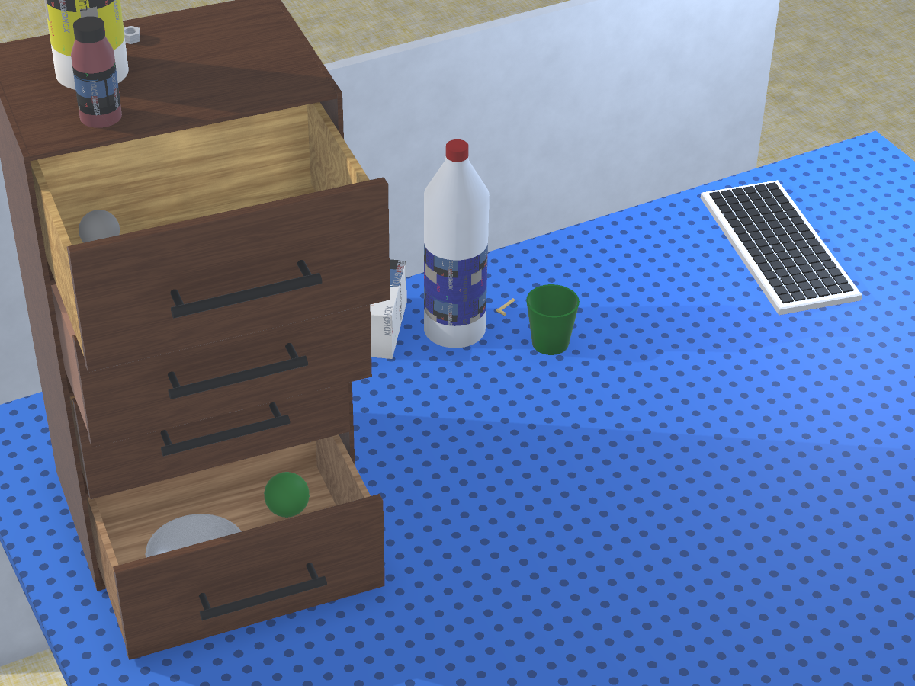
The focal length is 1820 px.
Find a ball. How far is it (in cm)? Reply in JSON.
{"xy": [97, 225], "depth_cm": 190.6}
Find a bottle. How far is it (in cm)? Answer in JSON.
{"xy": [455, 251], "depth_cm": 245.1}
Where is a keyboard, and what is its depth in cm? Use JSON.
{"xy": [780, 248], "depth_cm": 272.0}
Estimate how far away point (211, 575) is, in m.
2.076
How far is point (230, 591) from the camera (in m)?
2.104
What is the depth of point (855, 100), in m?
4.644
